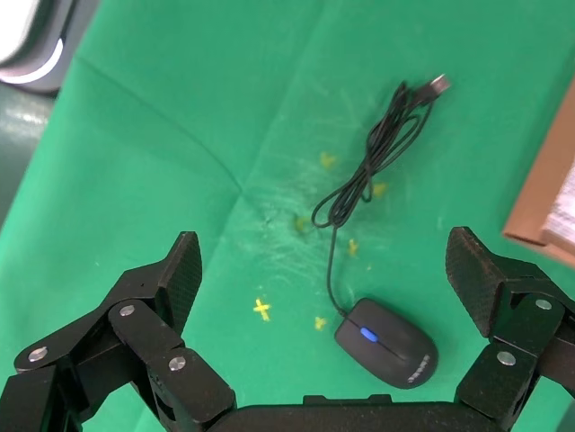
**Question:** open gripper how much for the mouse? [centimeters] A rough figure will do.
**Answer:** 6

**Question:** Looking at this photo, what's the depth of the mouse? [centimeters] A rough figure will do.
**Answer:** 35

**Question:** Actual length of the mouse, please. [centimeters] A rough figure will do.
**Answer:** 10

